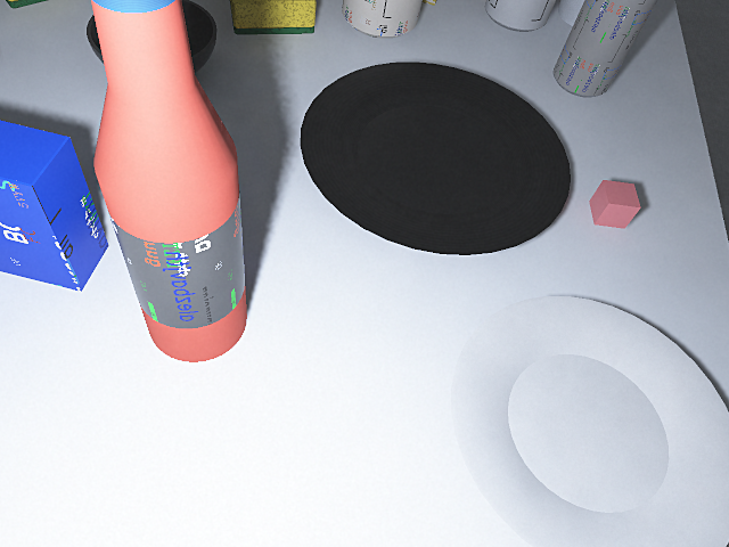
<question>Between the spot at pixel (x=367, y=270) and the spot at pixel (x=613, y=25), how much farther out is the latter in mm? Roughly is fine.</question>
<answer>85 mm.</answer>
<question>Which sits closer to the camera, the spot at pixel (x=514, y=421) or the spot at pixel (x=596, y=266), in this frame?</question>
<answer>The spot at pixel (x=514, y=421).</answer>
<question>What's the camera depth reading for the plate seen at (x=435, y=158) in mm? Roughly is fine.</question>
<answer>473 mm.</answer>
<question>Is the spot at pixel (x=565, y=320) or is the spot at pixel (x=677, y=517) the farther one from the camera?</question>
<answer>The spot at pixel (x=565, y=320).</answer>
